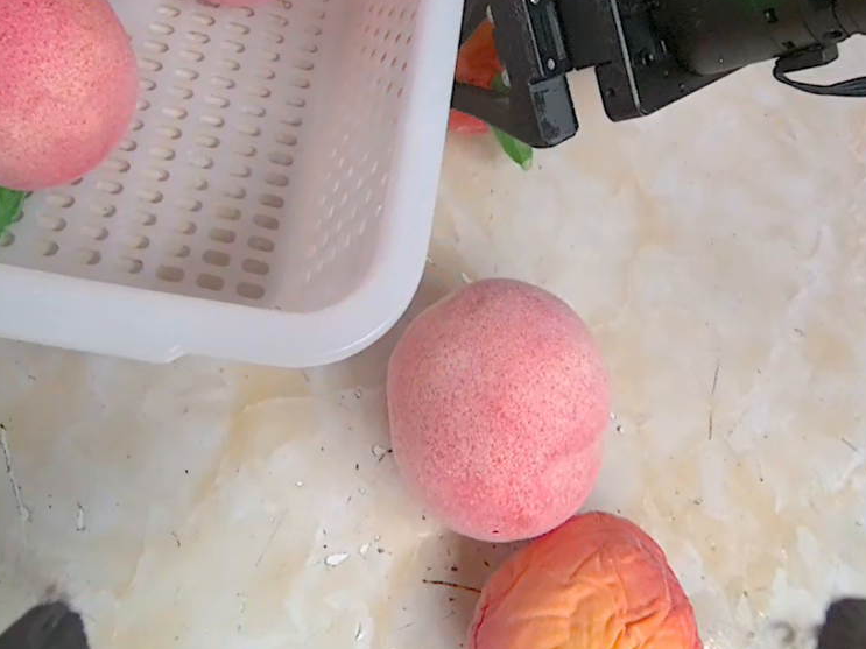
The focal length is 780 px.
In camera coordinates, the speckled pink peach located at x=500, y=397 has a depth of 24.4 cm.
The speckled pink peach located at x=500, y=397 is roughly 7.2 cm across.
